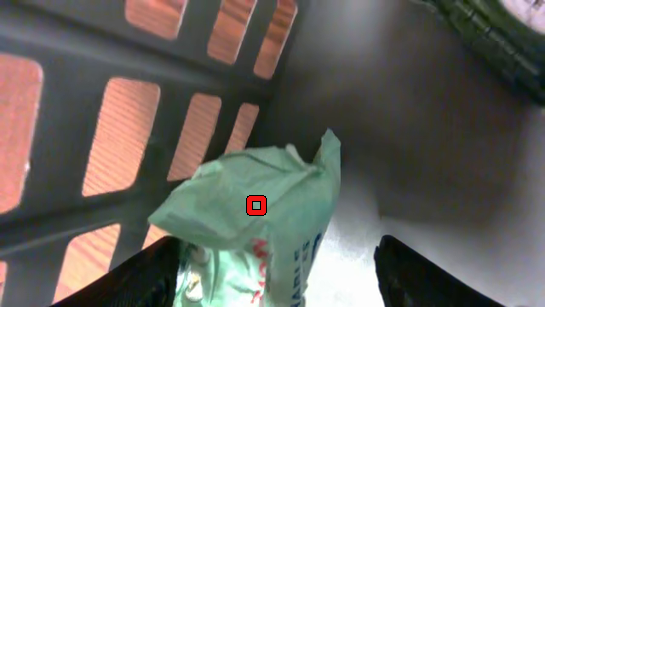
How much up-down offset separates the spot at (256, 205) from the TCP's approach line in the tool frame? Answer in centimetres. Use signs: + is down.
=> -2.5
